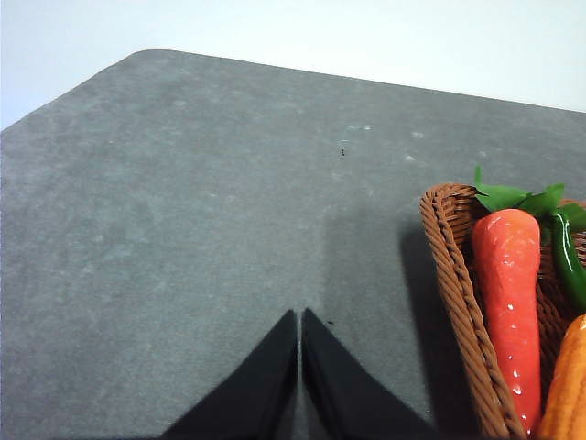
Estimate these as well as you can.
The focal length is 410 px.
> How far away from the viewer does the spot at pixel (x=563, y=95) sit?
(A) 35.5 cm (B) 140.4 cm (C) 70.6 cm
C
> Quick one: the spot at pixel (x=275, y=220) nearer the lens than the carrot at (x=510, y=285)?
(A) Yes (B) No
B
> Length of the straight line joining the spot at pixel (x=414, y=214) and the carrot at (x=510, y=285)?
(A) 15.5 cm (B) 141.6 cm (C) 32.4 cm (D) 67.7 cm
A
> quick q: the spot at pixel (x=273, y=290) under 20 cm from the cam?
(A) No (B) Yes
A
